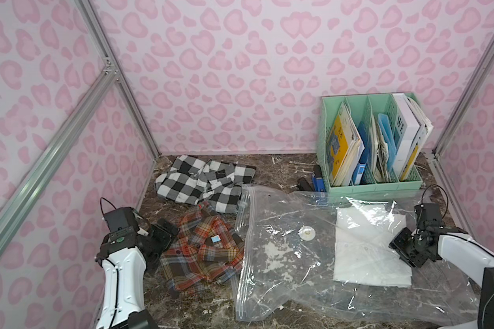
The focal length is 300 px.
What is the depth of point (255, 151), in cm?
126.5
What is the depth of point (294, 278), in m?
0.903
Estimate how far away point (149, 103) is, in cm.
109.2
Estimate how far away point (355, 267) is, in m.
0.895
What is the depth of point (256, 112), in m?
1.128
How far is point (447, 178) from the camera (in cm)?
120.1
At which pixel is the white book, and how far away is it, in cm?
(406, 149), 101.1 cm
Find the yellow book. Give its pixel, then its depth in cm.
(345, 146), 95.6 cm
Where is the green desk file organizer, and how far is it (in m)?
(364, 143), 0.903 m
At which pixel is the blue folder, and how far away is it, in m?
(386, 133), 0.946 m
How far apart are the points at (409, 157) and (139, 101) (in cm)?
98.9
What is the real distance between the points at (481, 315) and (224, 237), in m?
0.692
